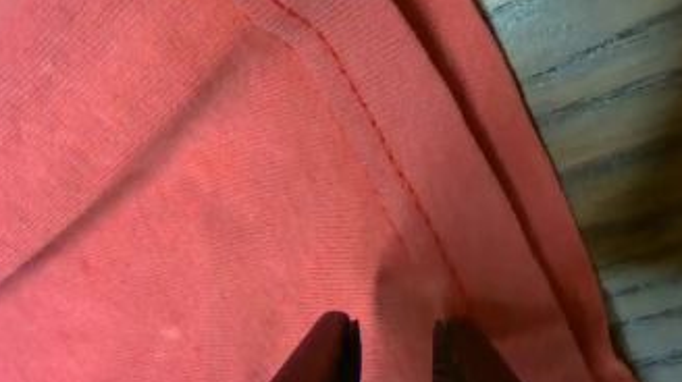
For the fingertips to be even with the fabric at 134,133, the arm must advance 0.028m.
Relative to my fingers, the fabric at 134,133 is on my left.
